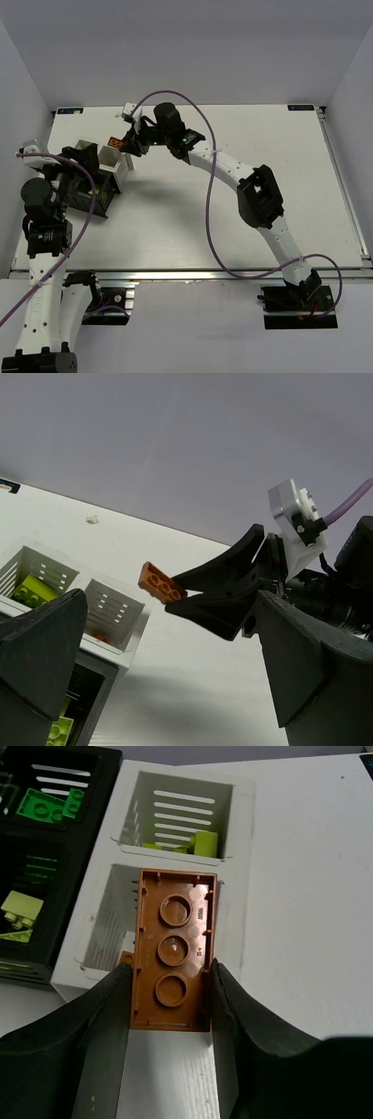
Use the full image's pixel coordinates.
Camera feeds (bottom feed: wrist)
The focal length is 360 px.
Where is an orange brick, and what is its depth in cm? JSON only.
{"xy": [171, 950], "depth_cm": 14.4}
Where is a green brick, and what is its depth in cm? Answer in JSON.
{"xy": [51, 806], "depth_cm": 32.5}
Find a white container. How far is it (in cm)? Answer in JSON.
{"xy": [241, 826], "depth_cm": 26.1}
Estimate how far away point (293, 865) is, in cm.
41.0
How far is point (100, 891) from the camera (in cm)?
22.9
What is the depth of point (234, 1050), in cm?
7.4
